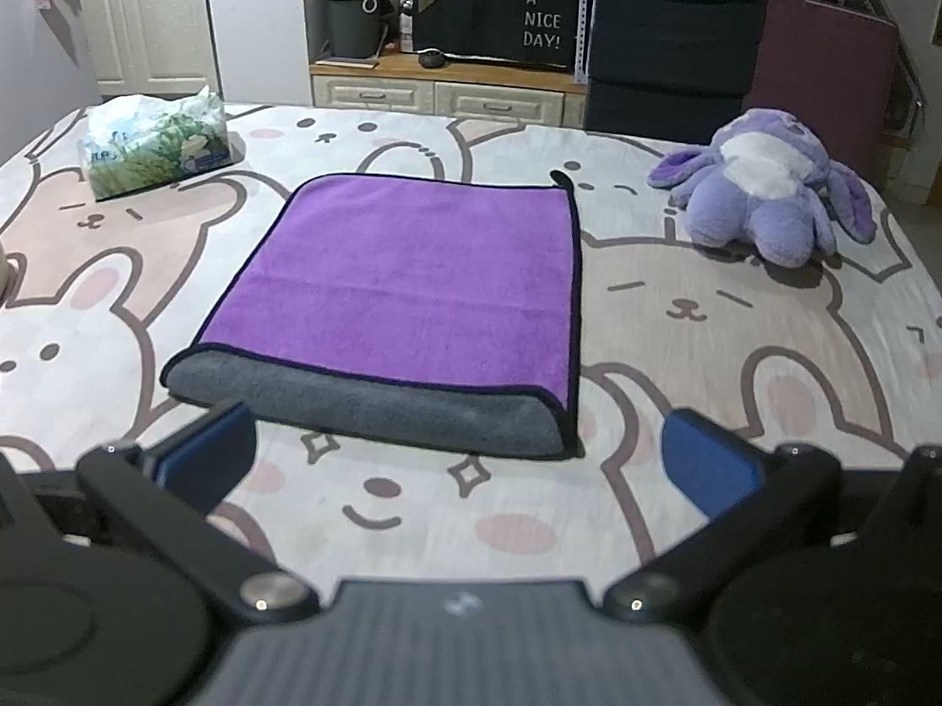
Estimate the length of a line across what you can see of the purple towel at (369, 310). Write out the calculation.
Actual size ≈ 30.3 cm
Edges: (215, 307), (577, 316)
Size in pixels = √((577 − 215)² + (316 − 307)²) = 362 px
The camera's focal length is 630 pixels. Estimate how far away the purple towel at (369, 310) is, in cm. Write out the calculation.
Distance from the camera = focal length × actual size / size in pixels = 630 × 30.3 / 362 = 52.7 cm
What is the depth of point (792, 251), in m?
0.517
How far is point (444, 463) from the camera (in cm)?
39.9
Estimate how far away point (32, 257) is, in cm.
56.2
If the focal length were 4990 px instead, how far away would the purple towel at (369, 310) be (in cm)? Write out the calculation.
Distance from the camera = focal length × actual size / size in pixels = 4990 × 30.3 / 362 = 417.7 cm
